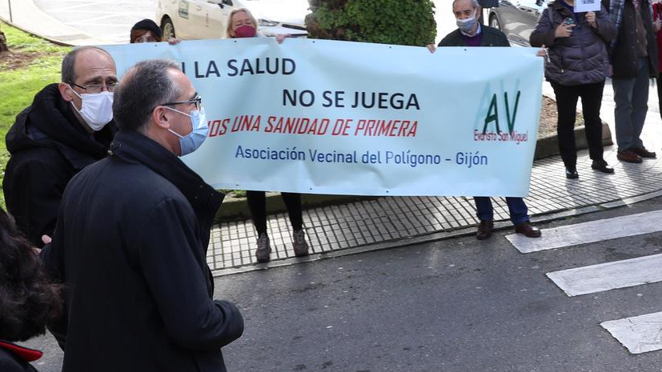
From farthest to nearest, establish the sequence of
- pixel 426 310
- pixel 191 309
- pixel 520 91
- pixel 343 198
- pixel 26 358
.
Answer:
pixel 343 198
pixel 520 91
pixel 426 310
pixel 191 309
pixel 26 358

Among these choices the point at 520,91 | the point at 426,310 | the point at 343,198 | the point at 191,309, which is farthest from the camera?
the point at 343,198

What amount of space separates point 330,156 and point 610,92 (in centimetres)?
696

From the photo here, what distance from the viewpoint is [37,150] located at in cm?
422

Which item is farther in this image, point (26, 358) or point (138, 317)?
point (138, 317)

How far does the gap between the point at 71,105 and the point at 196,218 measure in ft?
5.36

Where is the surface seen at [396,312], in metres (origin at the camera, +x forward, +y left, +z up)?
(6.42, -0.42, -0.82)

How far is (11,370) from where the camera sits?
2062 mm

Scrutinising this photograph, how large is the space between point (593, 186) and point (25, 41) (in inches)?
484

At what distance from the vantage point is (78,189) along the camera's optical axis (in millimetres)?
3148

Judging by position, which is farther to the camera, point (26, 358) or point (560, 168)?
point (560, 168)

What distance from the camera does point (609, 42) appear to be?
9.18 m

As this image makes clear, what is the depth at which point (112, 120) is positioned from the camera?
179 inches

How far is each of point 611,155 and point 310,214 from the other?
3.36m

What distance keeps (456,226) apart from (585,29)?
90.2 inches

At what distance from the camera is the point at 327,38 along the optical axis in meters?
9.85

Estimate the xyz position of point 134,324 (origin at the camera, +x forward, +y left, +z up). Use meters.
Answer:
(2.95, 0.58, -0.41)

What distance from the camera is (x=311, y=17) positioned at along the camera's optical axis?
9894 millimetres

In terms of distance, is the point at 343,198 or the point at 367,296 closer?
the point at 367,296

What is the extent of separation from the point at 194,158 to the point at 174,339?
4.92m

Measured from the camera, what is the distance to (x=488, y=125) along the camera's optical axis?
7639 millimetres

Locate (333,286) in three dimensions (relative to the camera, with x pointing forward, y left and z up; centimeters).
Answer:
(709, -2, -72)

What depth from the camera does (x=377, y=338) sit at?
5981mm
